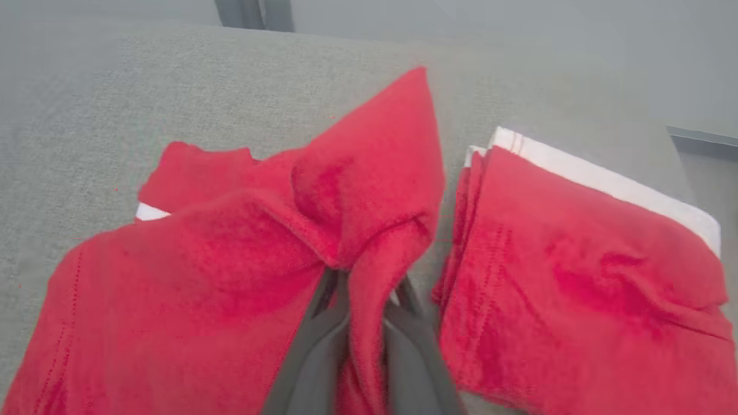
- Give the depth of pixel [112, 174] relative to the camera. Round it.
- 23 centimeters
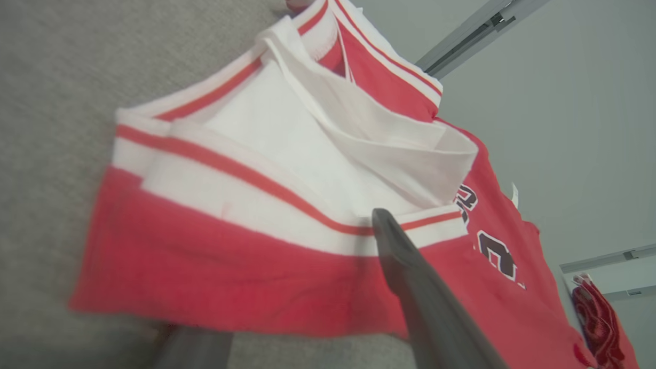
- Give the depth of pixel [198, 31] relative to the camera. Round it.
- 11 centimeters
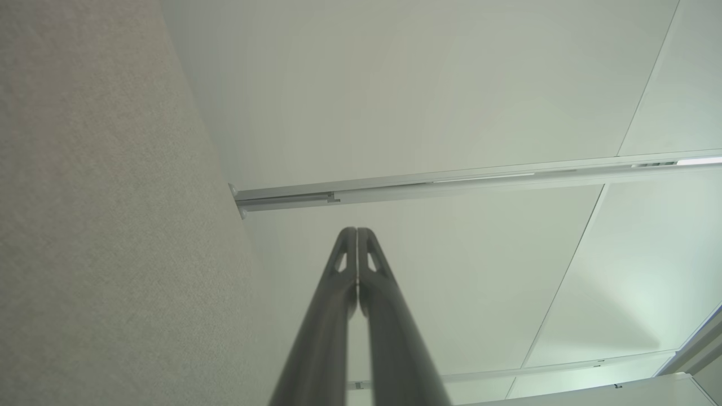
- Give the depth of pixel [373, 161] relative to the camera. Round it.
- 64 centimeters
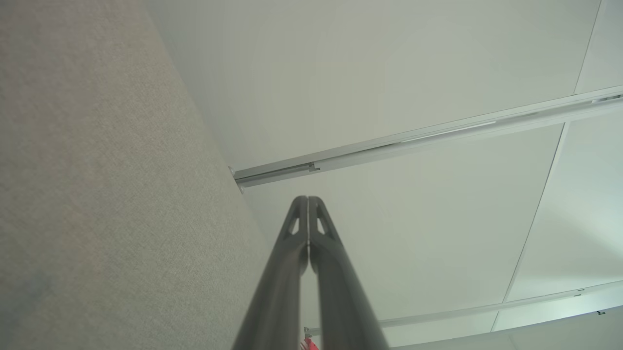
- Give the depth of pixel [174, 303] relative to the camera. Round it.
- 22 centimeters
